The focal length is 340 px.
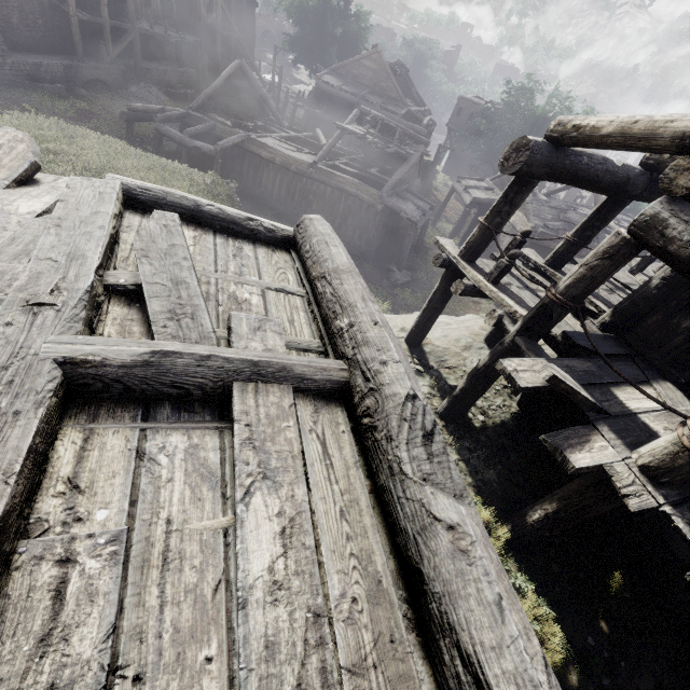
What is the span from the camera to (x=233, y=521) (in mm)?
1765

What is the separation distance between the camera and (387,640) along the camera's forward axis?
166 cm

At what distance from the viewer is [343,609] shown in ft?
5.42

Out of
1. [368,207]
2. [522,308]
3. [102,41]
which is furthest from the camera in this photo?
[102,41]

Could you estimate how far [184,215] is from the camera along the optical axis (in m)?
3.53

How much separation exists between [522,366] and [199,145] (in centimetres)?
2170

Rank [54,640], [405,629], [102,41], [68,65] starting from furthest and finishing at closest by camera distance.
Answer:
1. [102,41]
2. [68,65]
3. [405,629]
4. [54,640]

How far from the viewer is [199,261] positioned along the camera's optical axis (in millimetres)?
3186

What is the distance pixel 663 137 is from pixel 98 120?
2985 cm

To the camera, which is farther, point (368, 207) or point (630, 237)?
point (368, 207)

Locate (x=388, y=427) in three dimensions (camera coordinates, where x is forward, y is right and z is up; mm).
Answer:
(2203, 279, -527)

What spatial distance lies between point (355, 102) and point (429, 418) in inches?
1492

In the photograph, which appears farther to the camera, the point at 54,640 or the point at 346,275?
the point at 346,275

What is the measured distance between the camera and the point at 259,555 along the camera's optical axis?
5.36 ft

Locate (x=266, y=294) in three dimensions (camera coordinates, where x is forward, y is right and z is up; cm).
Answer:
(327, -74, 47)

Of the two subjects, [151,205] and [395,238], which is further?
[395,238]

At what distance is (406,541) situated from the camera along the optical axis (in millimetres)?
1875

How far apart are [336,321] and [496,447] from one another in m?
5.52

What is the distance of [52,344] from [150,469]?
0.83 meters

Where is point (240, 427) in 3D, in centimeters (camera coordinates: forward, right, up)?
(201, -61, -48)

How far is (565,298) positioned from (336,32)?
151 feet

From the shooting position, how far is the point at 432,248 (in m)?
26.1

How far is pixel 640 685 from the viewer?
180 inches
